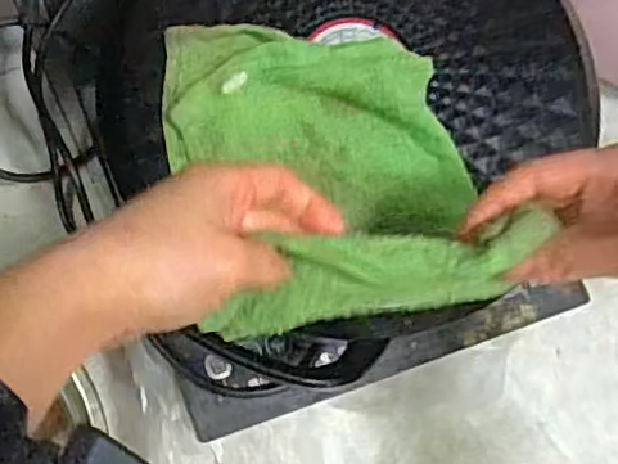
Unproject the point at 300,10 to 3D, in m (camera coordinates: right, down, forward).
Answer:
(-0.006, -0.130, 0.462)

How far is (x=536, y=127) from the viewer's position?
0.478 metres

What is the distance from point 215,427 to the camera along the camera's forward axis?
493mm

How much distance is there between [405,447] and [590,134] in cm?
24.2

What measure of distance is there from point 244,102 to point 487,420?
0.302 metres

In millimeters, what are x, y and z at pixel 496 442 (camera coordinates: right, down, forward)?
(126, 147, 588)

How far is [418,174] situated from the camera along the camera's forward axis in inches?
17.49

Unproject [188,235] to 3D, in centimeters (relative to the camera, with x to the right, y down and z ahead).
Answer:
(-4.5, 0.2, 29.0)

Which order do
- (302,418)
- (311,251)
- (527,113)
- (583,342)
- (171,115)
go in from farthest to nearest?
(583,342), (302,418), (527,113), (171,115), (311,251)

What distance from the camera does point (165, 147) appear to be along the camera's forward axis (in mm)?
431

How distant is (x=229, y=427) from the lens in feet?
1.619

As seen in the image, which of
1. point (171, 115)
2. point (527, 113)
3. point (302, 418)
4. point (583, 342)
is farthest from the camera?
point (583, 342)

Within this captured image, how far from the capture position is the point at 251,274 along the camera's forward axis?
1.017 feet

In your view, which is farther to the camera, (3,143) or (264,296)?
(3,143)

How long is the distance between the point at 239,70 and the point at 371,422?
0.273 metres

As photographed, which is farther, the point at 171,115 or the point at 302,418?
the point at 302,418

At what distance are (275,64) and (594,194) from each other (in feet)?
0.563

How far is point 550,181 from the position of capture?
14.36 inches

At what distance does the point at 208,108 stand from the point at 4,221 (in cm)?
22.2

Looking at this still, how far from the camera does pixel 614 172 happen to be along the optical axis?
35.5 centimetres

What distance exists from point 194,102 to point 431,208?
0.462ft

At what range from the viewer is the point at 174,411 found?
49.7 centimetres

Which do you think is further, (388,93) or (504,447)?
(504,447)
